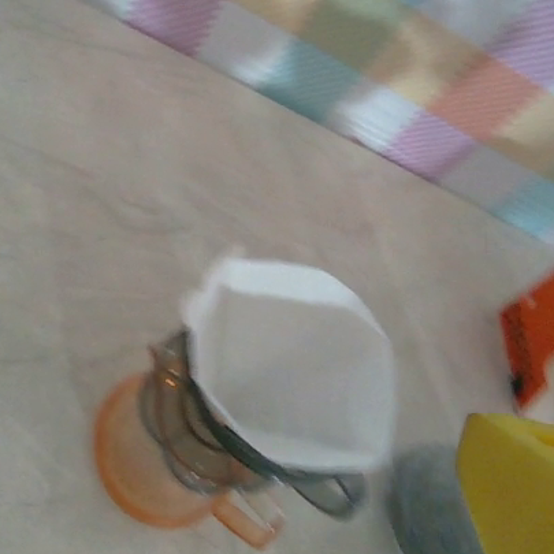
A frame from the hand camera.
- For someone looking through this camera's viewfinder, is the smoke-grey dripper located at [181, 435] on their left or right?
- left
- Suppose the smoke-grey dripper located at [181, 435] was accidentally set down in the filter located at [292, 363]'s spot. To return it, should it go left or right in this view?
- left
